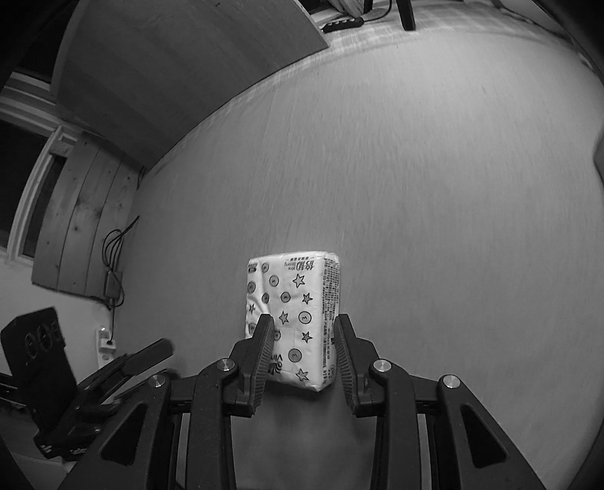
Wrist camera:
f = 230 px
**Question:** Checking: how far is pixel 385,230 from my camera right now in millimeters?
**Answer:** roughly 126 mm

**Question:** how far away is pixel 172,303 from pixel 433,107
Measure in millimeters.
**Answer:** roughly 323 mm

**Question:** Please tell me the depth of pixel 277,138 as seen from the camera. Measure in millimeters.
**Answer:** roughly 201 mm

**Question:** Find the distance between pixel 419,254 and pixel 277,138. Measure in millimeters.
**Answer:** roughly 169 mm

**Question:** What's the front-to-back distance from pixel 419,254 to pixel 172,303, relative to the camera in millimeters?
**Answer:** roughly 134 mm

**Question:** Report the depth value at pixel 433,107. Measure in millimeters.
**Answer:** roughly 120 mm

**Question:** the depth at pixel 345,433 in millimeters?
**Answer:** roughly 109 mm

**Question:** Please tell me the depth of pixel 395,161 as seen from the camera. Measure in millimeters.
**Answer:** roughly 130 mm

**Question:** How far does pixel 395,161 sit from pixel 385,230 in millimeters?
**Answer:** roughly 48 mm

